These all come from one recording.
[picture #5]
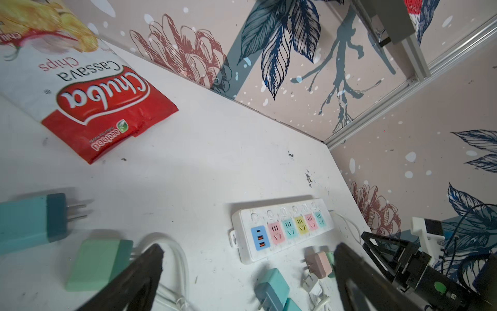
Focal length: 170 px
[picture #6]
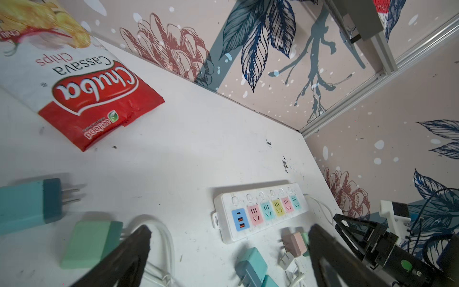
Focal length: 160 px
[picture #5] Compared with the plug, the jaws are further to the right in the image.
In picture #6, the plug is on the left.
